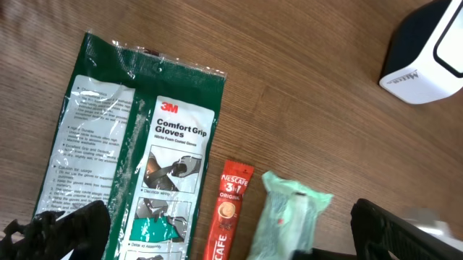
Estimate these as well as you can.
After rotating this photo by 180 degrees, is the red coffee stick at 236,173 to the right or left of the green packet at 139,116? left
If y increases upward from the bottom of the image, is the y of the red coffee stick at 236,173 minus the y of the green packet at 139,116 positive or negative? negative
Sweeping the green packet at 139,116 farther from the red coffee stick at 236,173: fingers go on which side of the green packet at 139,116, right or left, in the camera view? right
